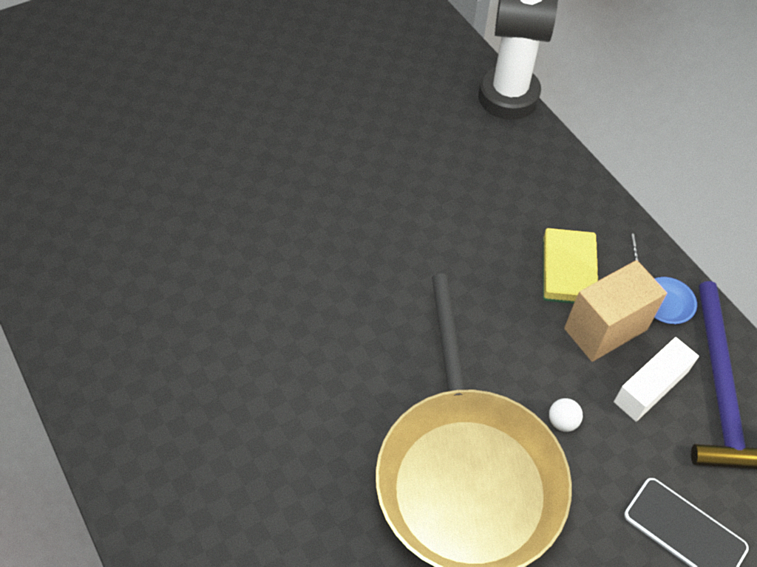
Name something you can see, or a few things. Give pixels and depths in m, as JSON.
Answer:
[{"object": "ball", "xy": [565, 415], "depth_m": 1.159}, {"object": "box", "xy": [614, 310], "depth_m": 1.180}]

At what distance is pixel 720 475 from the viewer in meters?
1.162

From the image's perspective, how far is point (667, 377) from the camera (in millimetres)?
1186

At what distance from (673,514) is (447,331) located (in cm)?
36.4

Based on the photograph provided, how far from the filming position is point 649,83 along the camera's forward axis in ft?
8.721

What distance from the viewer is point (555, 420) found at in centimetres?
116.6

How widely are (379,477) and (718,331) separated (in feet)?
1.719

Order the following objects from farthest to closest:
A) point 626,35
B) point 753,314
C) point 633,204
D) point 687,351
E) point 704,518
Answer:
point 626,35, point 753,314, point 633,204, point 687,351, point 704,518

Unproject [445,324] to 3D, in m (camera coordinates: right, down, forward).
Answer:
(0.090, 0.055, 1.204)

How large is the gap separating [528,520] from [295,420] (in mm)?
325

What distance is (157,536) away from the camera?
1098mm

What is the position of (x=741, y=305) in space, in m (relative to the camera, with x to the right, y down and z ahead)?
(0.900, 0.054, 2.235)

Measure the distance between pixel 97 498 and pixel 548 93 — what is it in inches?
75.14

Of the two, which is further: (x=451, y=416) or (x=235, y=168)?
(x=235, y=168)

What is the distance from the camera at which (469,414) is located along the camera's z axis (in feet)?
3.883

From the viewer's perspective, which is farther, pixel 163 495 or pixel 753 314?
pixel 753 314

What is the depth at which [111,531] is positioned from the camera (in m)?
1.099

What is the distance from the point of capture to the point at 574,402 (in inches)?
46.10
